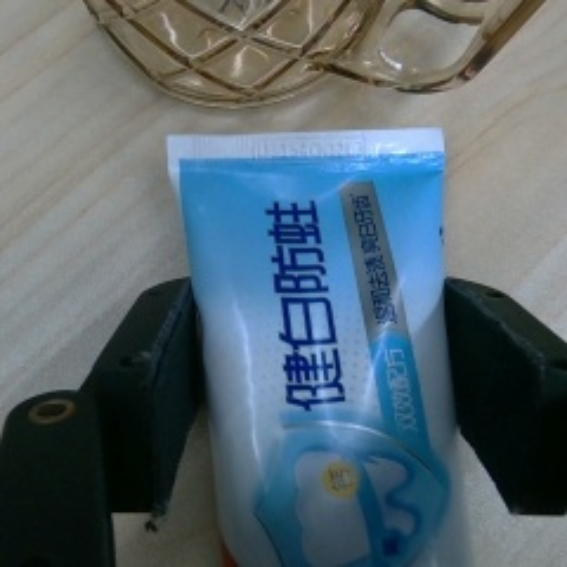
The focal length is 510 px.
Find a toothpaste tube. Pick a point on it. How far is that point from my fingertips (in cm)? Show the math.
Where the fingertips would meet: pixel (320, 313), depth ≈ 11.2 cm
Toothpaste tube: pixel (310, 206), depth ≈ 10.1 cm
Forward = object depth - fingertip depth = 10.1 - 11.2 = -1.1 cm
Right of the fingertips ≈ -0.3 cm
Down from the fingertips ≈ -2.2 cm
Total distance = sqrt(forward^2 + right^2 + down^2) = sqrt((-1.1)^2 + (-0.3)^2 + (-2.2)^2) = 2.5 cm
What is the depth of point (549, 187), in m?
0.117
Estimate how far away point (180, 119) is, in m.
0.121
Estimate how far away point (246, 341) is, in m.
0.082
